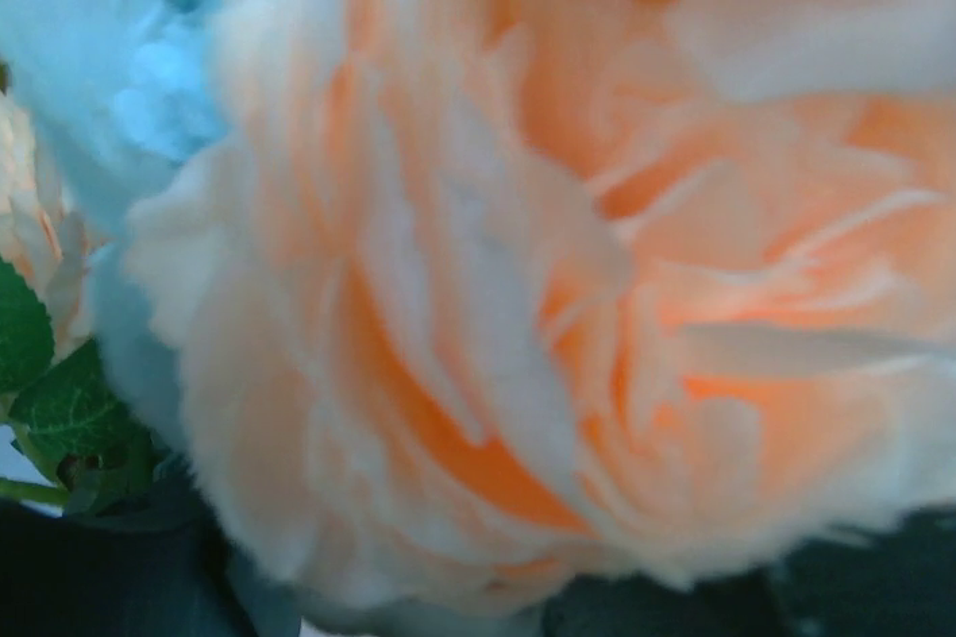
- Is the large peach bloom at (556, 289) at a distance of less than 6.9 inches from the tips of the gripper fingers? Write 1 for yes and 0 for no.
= 1
